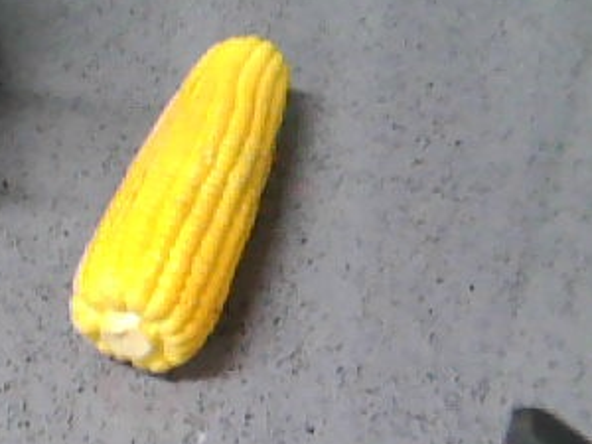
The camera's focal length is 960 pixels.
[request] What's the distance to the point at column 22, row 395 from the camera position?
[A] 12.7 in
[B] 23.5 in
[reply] A
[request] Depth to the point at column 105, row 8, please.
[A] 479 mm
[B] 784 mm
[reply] A
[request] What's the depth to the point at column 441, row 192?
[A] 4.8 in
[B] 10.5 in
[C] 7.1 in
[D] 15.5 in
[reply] D
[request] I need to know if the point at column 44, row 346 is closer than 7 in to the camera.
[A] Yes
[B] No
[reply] B
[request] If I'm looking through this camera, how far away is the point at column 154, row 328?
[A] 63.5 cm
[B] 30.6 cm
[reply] B
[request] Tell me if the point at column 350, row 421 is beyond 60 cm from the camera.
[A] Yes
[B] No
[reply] B
